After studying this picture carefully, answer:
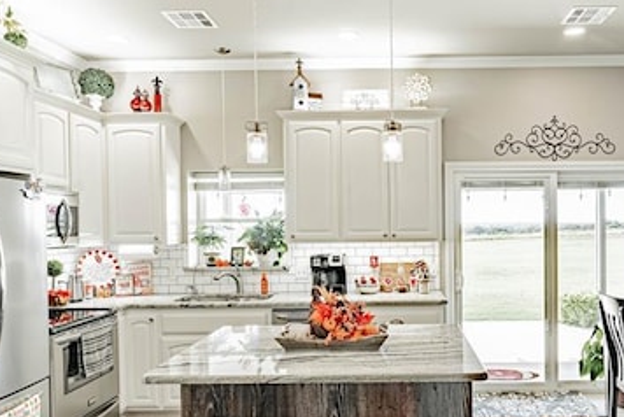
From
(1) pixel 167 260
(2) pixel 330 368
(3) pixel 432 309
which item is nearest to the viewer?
(2) pixel 330 368

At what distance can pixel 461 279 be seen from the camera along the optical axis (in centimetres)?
507

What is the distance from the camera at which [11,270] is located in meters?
3.11

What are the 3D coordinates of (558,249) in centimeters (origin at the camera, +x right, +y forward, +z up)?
(222, 500, -37)

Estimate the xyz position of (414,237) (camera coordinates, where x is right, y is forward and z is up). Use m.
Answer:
(0.87, 4.86, -0.25)

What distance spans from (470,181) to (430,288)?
1.02 m

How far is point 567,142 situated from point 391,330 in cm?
275

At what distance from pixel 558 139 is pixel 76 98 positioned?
13.7 feet

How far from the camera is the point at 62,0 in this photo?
4.04 m

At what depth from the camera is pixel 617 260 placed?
16.2 feet

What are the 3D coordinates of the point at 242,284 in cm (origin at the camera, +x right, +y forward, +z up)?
(-59, 530, -68)

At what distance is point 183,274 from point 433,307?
2283 millimetres

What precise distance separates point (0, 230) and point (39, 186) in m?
0.39

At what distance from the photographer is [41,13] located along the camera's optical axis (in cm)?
428

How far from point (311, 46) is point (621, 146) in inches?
111

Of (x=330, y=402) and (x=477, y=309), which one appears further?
(x=477, y=309)

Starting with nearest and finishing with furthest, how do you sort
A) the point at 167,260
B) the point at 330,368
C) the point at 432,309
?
the point at 330,368 → the point at 432,309 → the point at 167,260

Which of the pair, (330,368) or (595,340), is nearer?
(330,368)

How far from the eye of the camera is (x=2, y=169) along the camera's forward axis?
3.19 m

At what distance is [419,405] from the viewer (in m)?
2.55

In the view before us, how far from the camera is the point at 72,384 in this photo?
3.97m

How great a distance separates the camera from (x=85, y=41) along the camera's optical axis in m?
4.91

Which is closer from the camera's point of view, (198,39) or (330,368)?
(330,368)
